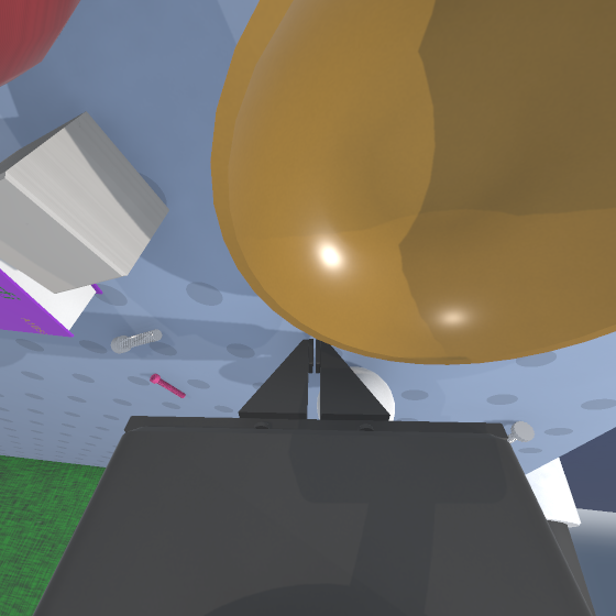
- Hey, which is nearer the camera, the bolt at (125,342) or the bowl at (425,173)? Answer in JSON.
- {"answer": "bowl"}
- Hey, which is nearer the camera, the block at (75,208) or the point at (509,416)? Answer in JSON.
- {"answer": "block at (75,208)"}
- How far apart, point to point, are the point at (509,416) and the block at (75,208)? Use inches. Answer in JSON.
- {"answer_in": 9.4}
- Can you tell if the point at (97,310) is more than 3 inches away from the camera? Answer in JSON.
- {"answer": true}
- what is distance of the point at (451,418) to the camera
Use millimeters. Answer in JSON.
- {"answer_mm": 213}
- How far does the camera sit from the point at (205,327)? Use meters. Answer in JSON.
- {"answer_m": 0.157}
